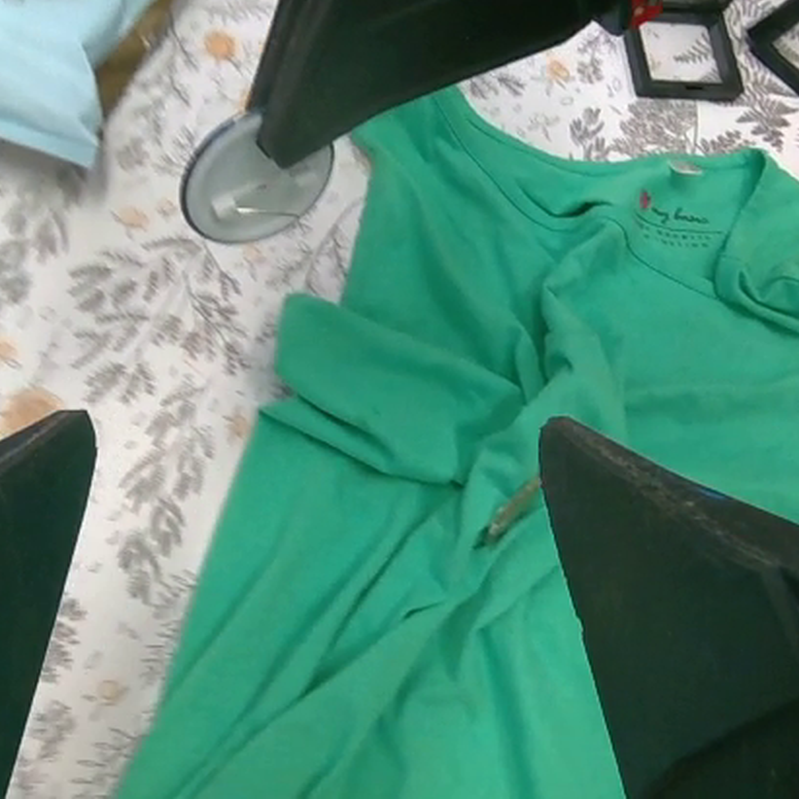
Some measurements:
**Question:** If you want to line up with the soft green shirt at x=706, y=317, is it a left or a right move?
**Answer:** Right, no doubt.

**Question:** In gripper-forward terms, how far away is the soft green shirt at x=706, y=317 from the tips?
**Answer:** 7.9in or so.

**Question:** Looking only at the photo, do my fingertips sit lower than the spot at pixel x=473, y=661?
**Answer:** No.

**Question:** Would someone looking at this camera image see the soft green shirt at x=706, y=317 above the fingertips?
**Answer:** Yes.

